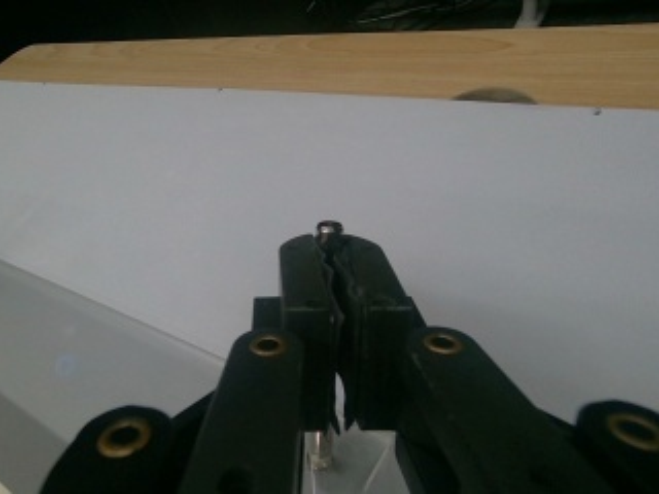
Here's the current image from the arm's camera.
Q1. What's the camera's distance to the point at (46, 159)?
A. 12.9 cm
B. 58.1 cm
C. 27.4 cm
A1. C. 27.4 cm

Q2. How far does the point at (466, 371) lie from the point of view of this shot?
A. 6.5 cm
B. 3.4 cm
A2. A. 6.5 cm

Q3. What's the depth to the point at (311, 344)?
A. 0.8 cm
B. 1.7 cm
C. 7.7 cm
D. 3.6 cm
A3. C. 7.7 cm

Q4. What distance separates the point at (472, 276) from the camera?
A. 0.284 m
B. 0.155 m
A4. B. 0.155 m

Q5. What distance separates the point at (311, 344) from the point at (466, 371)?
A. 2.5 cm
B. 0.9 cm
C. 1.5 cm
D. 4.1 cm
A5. A. 2.5 cm

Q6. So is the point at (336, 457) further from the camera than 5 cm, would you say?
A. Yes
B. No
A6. A. Yes

